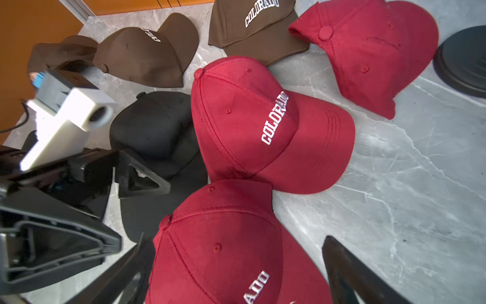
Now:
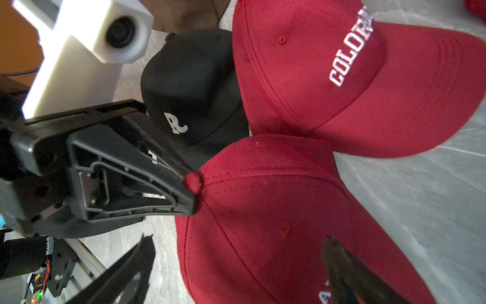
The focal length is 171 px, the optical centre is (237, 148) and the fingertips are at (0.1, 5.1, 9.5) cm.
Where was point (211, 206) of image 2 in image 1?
[173, 237]
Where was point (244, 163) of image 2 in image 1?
[203, 204]
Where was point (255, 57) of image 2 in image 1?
[208, 121]
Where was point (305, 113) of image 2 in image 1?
[247, 163]
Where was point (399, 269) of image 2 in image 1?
[312, 279]
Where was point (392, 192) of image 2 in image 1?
[309, 219]
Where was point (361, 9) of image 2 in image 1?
[279, 94]
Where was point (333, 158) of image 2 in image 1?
[271, 195]
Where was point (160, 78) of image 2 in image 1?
[129, 131]
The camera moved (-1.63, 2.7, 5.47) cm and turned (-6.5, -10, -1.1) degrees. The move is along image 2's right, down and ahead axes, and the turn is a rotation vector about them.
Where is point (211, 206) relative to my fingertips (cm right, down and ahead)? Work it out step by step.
Match in image 1: (173, 237)
Lens distortion: small, but non-square pixels can throw off triangulation
Estimated depth ≈ 11.3 cm
Right of the camera ≈ -1.8 cm
Down from the camera ≈ 3.6 cm
Offset = (right, down, depth) - fingertips = (-1.8, 3.6, 11.3) - (0.1, 5.1, 9.5) = (-1.9, -1.5, 1.8) cm
Would closing now pinch that exact spot? no
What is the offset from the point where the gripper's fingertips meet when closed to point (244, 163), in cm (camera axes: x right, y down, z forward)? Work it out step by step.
Match in image 1: (203, 204)
Lens distortion: small, but non-square pixels can throw off triangulation
Estimated depth ≈ 12.0 cm
Right of the camera = (x - centre x) * depth / focal length = (244 - 237) * 12.0 / 171 = 0.5 cm
Down from the camera = (y - centre y) * depth / focal length = (163 - 148) * 12.0 / 171 = 1.1 cm
Offset = (right, down, depth) - fingertips = (0.5, 1.1, 12.0) - (0.1, 5.1, 9.5) = (0.4, -4.0, 2.5) cm
Would closing now pinch that exact spot? no
